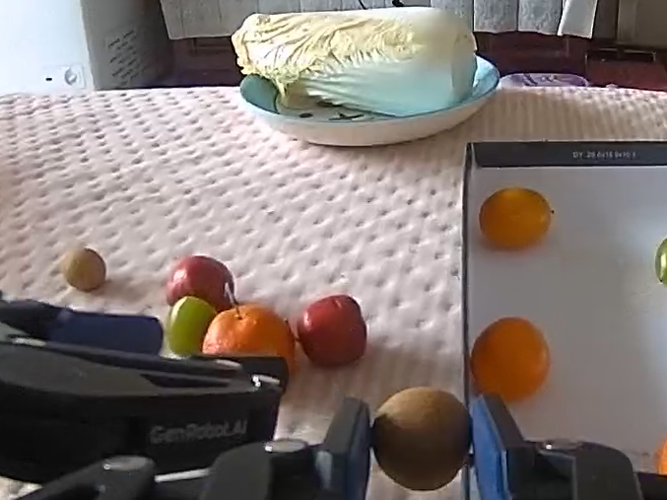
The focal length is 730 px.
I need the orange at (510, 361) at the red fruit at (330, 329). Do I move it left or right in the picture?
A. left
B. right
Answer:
A
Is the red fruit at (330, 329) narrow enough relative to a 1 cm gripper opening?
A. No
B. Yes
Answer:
A
